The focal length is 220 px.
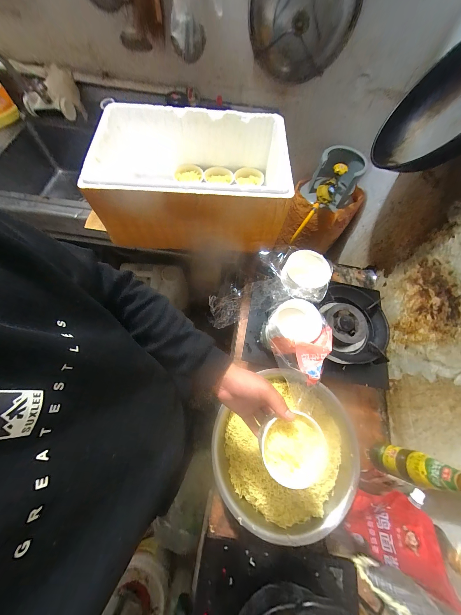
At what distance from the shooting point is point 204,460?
1.065 metres

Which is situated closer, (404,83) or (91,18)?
(91,18)

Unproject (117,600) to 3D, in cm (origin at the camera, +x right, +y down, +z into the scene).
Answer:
(-38.2, 99.2, 74.2)

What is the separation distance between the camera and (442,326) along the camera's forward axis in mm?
563

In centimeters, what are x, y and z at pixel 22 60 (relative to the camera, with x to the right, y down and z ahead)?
(-73.6, -87.1, 77.5)

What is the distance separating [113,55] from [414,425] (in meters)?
1.467

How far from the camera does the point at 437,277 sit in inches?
23.66

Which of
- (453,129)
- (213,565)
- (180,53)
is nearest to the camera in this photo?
(213,565)

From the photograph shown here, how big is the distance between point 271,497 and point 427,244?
79.8cm

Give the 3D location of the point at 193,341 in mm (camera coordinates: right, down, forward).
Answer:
(-62, 57, 366)

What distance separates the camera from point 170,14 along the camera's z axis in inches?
24.17

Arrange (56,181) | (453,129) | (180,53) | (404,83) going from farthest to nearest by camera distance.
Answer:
1. (56,181)
2. (404,83)
3. (180,53)
4. (453,129)

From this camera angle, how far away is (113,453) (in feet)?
0.801

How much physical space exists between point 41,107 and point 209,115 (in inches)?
24.18

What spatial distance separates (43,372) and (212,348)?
0.737 feet

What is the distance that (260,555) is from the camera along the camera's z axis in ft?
1.613

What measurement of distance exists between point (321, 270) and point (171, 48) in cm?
83.4

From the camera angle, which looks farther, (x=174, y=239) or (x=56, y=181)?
(x=56, y=181)

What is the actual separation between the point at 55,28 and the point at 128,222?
71.9 cm

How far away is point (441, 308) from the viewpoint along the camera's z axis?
57.4 centimetres

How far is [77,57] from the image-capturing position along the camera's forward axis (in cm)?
74.0

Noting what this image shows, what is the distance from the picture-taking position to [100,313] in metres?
0.291

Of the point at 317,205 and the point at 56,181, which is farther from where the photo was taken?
the point at 56,181
